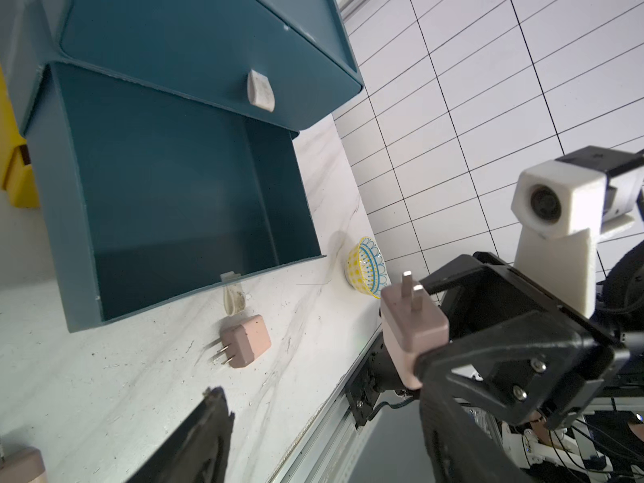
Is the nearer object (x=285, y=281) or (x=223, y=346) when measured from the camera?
(x=223, y=346)

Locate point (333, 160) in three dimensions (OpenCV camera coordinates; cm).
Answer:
(2.9, -19.2, 68.6)

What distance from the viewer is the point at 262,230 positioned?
294 millimetres

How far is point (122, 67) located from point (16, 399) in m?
0.212

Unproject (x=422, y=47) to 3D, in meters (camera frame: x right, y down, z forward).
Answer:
(0.240, -0.436, 0.653)

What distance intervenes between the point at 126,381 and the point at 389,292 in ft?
0.759

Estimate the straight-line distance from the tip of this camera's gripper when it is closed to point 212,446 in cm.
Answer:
3.6

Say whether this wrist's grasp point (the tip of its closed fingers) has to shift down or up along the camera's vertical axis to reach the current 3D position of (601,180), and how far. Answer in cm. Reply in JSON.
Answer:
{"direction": "up", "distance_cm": 7.6}

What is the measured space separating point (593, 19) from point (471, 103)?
8.68 inches

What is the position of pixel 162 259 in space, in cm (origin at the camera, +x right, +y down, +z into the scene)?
(-12.1, 1.3, 20.5)

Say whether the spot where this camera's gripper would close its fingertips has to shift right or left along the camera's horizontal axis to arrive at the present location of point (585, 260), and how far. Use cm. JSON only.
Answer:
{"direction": "right", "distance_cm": 12.9}

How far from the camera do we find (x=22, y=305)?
189 mm

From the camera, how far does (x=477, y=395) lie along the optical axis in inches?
5.90

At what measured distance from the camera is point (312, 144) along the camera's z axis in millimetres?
616

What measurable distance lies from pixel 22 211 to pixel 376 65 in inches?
29.65

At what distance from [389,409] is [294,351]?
1.007 feet

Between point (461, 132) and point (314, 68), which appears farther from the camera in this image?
point (461, 132)

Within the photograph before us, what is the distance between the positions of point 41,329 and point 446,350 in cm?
27.3

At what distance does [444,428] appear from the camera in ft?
0.250

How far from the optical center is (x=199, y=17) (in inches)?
4.92

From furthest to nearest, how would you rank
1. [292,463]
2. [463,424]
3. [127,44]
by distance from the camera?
1. [292,463]
2. [127,44]
3. [463,424]

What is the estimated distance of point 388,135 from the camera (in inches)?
28.65

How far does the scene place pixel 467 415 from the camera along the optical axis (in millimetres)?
77

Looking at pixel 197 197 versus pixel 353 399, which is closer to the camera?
pixel 197 197

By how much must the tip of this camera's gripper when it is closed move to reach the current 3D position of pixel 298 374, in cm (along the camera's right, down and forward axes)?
(-3.2, 13.1, 30.0)

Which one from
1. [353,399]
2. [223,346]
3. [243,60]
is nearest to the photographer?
[243,60]

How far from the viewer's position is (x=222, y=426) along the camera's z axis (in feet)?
0.294
